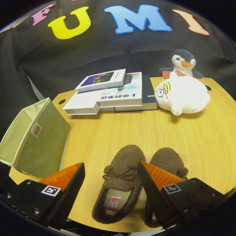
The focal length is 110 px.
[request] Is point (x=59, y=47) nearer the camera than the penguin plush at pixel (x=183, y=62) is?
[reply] no
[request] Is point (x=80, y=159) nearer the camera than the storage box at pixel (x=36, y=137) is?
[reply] no
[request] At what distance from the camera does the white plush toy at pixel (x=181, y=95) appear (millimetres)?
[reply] about 278 mm
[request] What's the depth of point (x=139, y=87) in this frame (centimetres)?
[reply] about 39.2 cm
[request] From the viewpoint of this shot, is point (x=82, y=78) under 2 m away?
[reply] yes
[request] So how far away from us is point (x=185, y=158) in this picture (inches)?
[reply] about 8.6 in
